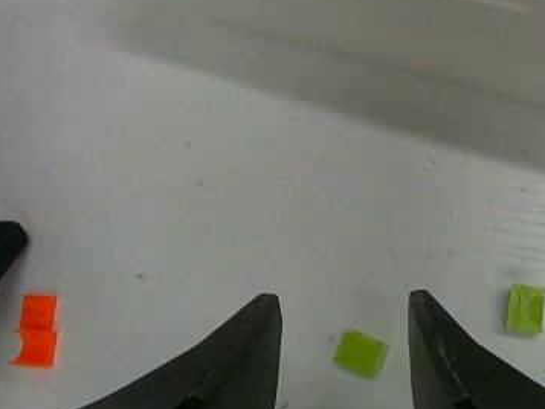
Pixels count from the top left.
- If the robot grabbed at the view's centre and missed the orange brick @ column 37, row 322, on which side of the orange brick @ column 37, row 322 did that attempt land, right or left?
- Right.
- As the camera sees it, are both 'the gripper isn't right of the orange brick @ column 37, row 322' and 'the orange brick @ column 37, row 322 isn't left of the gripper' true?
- No.
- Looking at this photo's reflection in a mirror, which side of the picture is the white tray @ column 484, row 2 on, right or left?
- Left.
